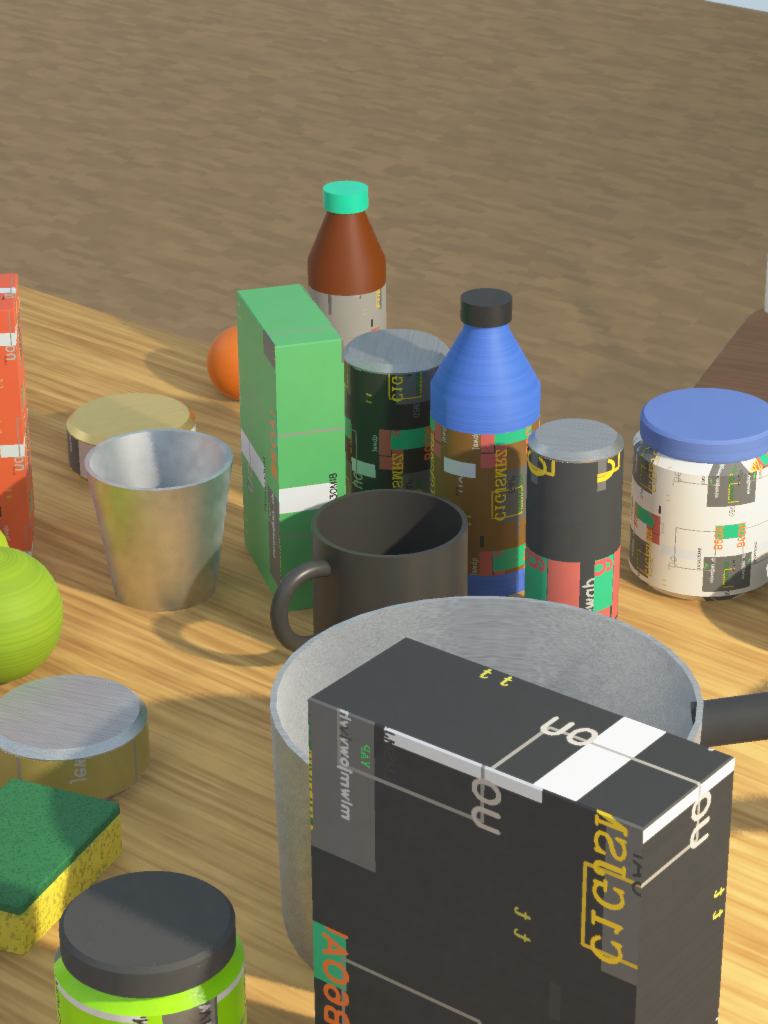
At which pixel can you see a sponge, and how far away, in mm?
[49, 856], 1205 mm

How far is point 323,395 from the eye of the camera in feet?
4.711

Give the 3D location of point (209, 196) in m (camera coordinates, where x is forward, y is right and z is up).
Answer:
(5.063, -0.349, 0.632)

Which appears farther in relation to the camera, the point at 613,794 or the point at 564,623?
the point at 564,623

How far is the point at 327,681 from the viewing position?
1.234 m

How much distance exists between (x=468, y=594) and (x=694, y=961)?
0.555m

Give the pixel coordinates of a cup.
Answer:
(161, 523)

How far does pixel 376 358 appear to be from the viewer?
1521mm

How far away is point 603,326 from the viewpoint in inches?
173.80

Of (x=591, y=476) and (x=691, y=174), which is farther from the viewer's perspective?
(x=691, y=174)

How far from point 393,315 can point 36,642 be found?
10.227ft

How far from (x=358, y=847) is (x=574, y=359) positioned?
130.66 inches

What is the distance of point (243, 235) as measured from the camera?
4.853 metres

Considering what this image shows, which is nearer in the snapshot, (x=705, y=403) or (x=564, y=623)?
(x=564, y=623)

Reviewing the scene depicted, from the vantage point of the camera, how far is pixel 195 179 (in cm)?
516.1

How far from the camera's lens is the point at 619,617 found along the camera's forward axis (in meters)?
1.480

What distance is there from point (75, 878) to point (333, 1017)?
213 mm

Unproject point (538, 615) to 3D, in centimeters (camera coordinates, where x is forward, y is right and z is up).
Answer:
(125.4, 7.7, -5.1)

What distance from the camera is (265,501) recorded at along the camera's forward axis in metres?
1.492
